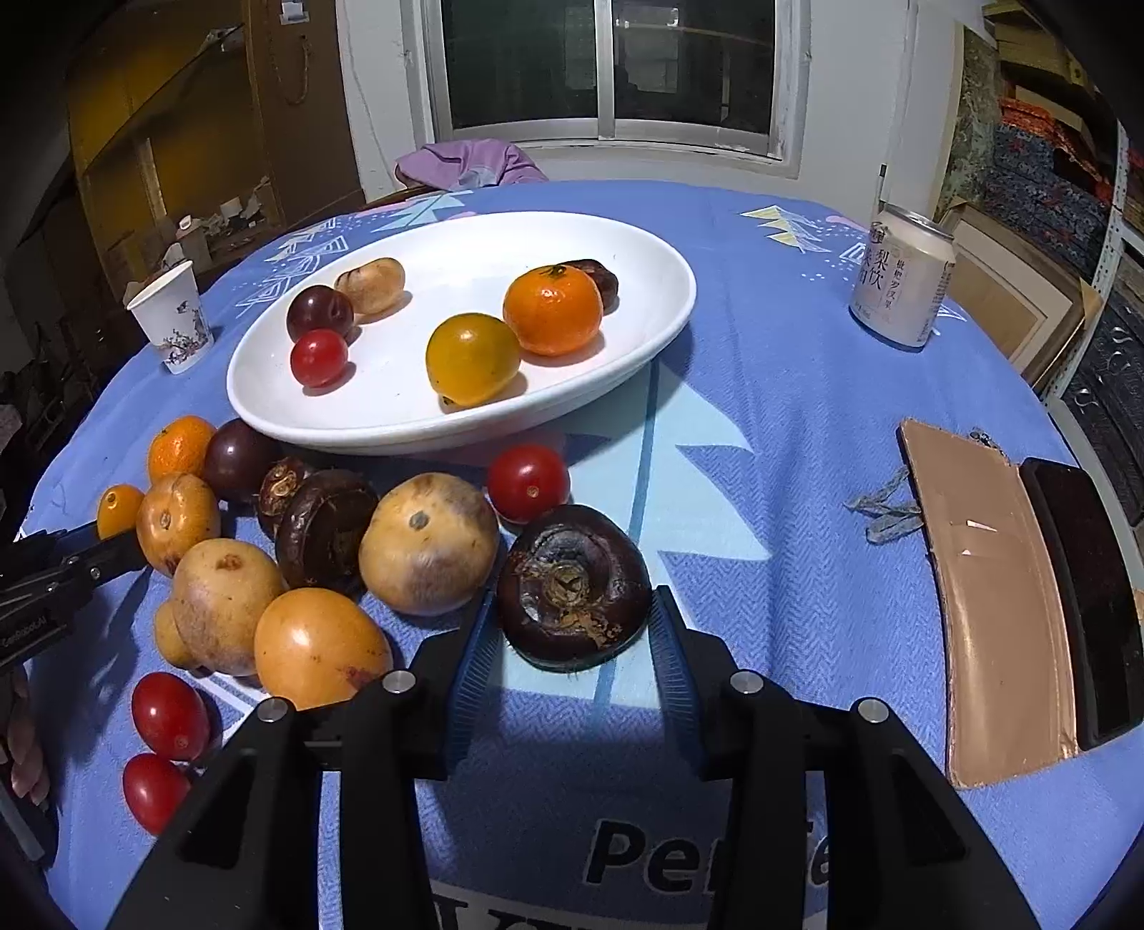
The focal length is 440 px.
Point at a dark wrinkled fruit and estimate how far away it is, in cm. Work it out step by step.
Pixel: (573, 589)
Endpoints: (531, 522), (608, 658)
Size in the image = sqrt((608 - 531)**2 + (658 - 522)**2) = 156 px
Actual size ~ 4.3 cm
Depth = focal length * actual size / size in the image = 440 * 4.3 / 156 = 12.1 cm
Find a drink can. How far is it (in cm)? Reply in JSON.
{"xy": [907, 266], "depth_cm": 18.8}
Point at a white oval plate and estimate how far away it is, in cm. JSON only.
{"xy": [462, 266], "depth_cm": 28.4}
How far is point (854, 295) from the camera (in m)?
0.245
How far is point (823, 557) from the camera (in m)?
0.131
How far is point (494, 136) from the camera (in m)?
1.092
